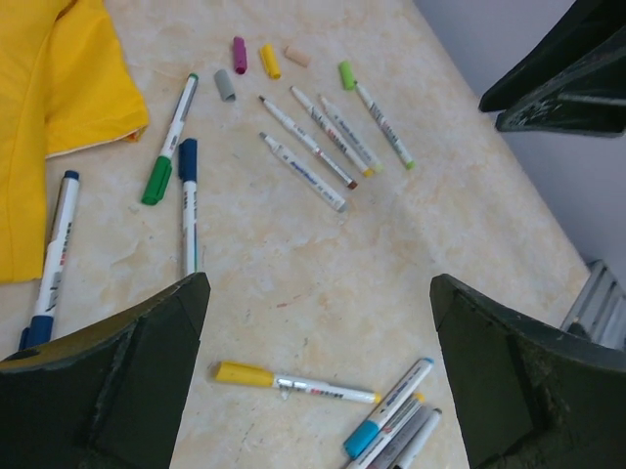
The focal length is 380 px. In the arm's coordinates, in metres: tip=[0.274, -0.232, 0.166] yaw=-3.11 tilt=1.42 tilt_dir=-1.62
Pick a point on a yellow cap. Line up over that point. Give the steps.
Yellow cap: pixel (231, 371)
Where the gripper would land: (214, 360)
Offset right in the image ~ 0.010 m
Offset up in the image ~ -0.008 m
Image right, in the arm's axes = (cos(yaw), sin(yaw)) = (cos(-3.11), sin(-3.11)) = (-1.000, -0.032)
Image up, in the arm's axes = (-sin(yaw), cos(yaw)) = (0.032, -1.000)
Move = offset right * image right + offset up * image up = 0.010 * (-1.000, -0.032) + (-0.008) * (0.032, -1.000) = (-0.010, 0.008) m
Goal = tip + move = (0.274, -0.232) + (-0.010, 0.008) = (0.264, -0.224) m
Length of the move = sqrt((-0.010)**2 + 0.008**2) = 0.013 m
Lined up already (within 0.02 m)? 0.013 < 0.02, so yes
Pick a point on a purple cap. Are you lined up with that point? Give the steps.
Purple cap: pixel (240, 58)
Where the gripper would land: (214, 360)
Offset right in the image ~ -0.025 m (measured in the arm's xy plane; from this camera angle, the point appears right of the landing spot)
Offset up in the image ~ 0.293 m
Image right, in the arm's axes = (cos(yaw), sin(yaw)) = (cos(-3.11), sin(-3.11)) = (-1.000, -0.032)
Image up, in the arm's axes = (-sin(yaw), cos(yaw)) = (0.032, -1.000)
Move = offset right * image right + offset up * image up = -0.025 * (-1.000, -0.032) + 0.293 * (0.032, -1.000) = (0.034, -0.292) m
Goal = tip + move = (0.274, -0.232) + (0.034, -0.292) = (0.308, -0.524) m
Length of the move = sqrt(0.034**2 + (-0.292)**2) = 0.294 m
Lined up (within 0.02 m)? 0.294 >= 0.02, so no
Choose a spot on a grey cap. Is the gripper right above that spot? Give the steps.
Grey cap: pixel (225, 87)
Where the gripper would land: (214, 360)
Offset right in the image ~ -0.032 m (measured in the arm's xy plane; from this camera angle, the point appears right of the landing spot)
Offset up in the image ~ 0.246 m
Image right, in the arm's axes = (cos(yaw), sin(yaw)) = (cos(-3.11), sin(-3.11)) = (-1.000, -0.032)
Image up, in the arm's axes = (-sin(yaw), cos(yaw)) = (0.032, -1.000)
Move = offset right * image right + offset up * image up = -0.032 * (-1.000, -0.032) + 0.246 * (0.032, -1.000) = (0.040, -0.245) m
Goal = tip + move = (0.274, -0.232) + (0.040, -0.245) = (0.314, -0.477) m
Length of the move = sqrt(0.040**2 + (-0.245)**2) = 0.248 m
Lined up (within 0.02 m)? 0.248 >= 0.02, so no
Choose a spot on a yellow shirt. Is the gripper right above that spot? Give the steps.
Yellow shirt: pixel (70, 98)
Where the gripper would land: (214, 360)
Offset right in the image ~ -0.137 m
Offset up in the image ~ 0.159 m
Image right, in the arm's axes = (cos(yaw), sin(yaw)) = (cos(-3.11), sin(-3.11)) = (-1.000, -0.032)
Image up, in the arm's axes = (-sin(yaw), cos(yaw)) = (0.032, -1.000)
Move = offset right * image right + offset up * image up = -0.137 * (-1.000, -0.032) + 0.159 * (0.032, -1.000) = (0.142, -0.155) m
Goal = tip + move = (0.274, -0.232) + (0.142, -0.155) = (0.416, -0.387) m
Length of the move = sqrt(0.142**2 + (-0.155)**2) = 0.210 m
Lined up (within 0.02 m)? 0.210 >= 0.02, so no
